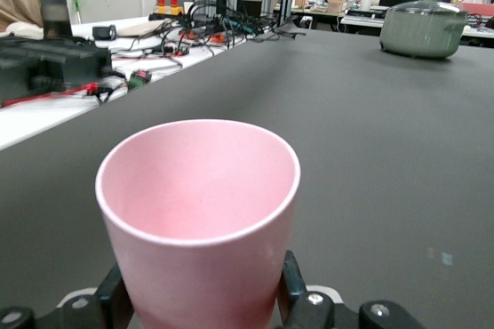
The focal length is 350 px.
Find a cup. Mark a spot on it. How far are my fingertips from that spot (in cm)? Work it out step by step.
Where the fingertips would meet: pixel (208, 282), depth ≈ 16.4 cm
Cup: pixel (201, 220), depth ≈ 16.4 cm
Ahead = object depth − fingertip depth = 16.4 − 16.4 = 0.0 cm
Right of the fingertips ≈ -0.4 cm
Down from the fingertips ≈ -3.0 cm
Straight-line distance = √(ahead² + right² + down²) = √(0.0² + (-0.4)² + (-3.0)²) = 3.0 cm
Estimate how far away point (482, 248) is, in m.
0.268
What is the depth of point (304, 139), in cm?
43.9
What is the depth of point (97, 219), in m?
0.269
